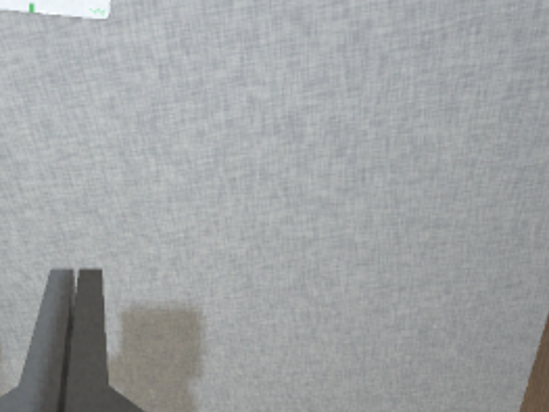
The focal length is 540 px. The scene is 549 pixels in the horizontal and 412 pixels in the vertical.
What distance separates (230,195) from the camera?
1.067ft

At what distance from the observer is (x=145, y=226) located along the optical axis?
326 mm

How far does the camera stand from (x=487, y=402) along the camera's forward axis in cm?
49.9

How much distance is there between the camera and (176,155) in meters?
0.301

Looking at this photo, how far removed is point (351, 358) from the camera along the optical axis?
0.438m

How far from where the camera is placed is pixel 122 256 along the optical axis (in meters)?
0.336

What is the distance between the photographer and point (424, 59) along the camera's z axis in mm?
299
